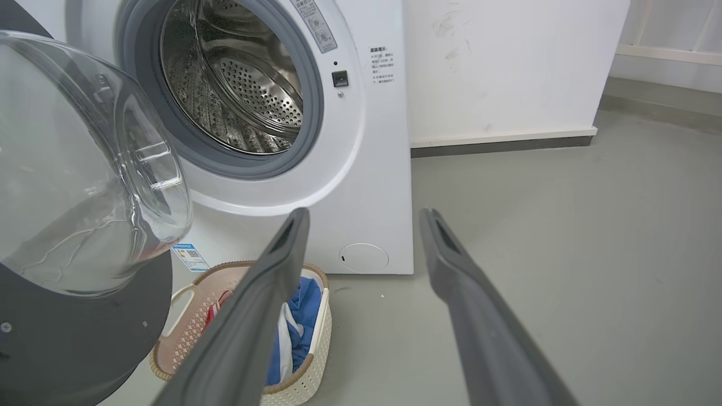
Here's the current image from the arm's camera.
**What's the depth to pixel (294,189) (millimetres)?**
Roughly 553 millimetres from the viewpoint.

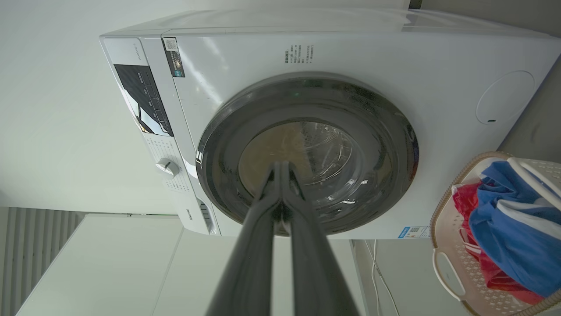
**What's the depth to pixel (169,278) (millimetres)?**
Roughly 1118 millimetres from the viewpoint.

